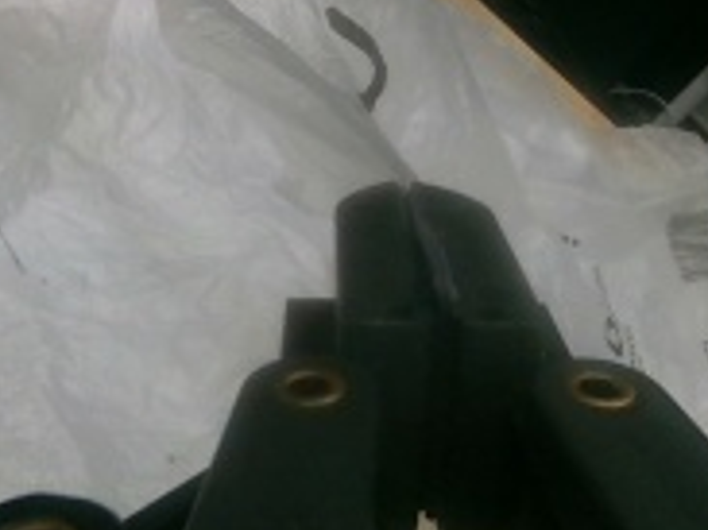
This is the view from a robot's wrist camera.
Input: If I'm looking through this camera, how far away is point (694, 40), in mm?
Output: around 1574 mm
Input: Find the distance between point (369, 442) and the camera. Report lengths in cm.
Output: around 7 cm
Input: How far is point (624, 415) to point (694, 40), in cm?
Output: around 168 cm
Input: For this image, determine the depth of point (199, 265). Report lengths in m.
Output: around 0.28 m
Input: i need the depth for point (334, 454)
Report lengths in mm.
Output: around 66 mm
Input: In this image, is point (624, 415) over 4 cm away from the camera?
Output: yes
